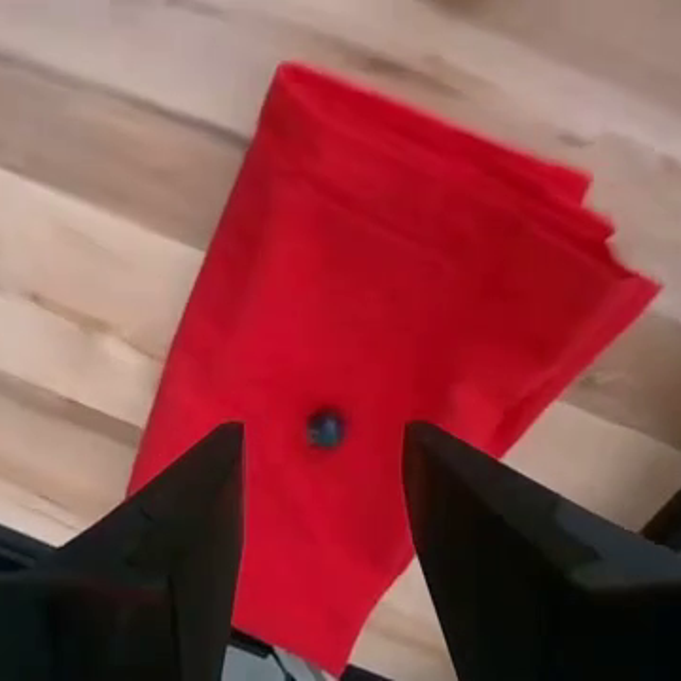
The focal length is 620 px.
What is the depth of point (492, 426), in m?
0.220
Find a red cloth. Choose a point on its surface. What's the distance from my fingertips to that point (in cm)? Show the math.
Where the fingertips would meet: pixel (332, 445), depth: about 10.9 cm
Red cloth: pixel (419, 292), depth: about 20.3 cm
Ahead = object depth - fingertip depth = 20.3 - 10.9 = 9.4 cm
Right of the fingertips: about 3.8 cm
Down from the fingertips: about -3.5 cm
Straight-line distance = sqrt(ahead^2 + right^2 + down^2) = sqrt(9.4^2 + 3.8^2 + (-3.5)^2) = 10.7 cm
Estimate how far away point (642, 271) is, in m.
0.198
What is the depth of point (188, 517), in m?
0.070
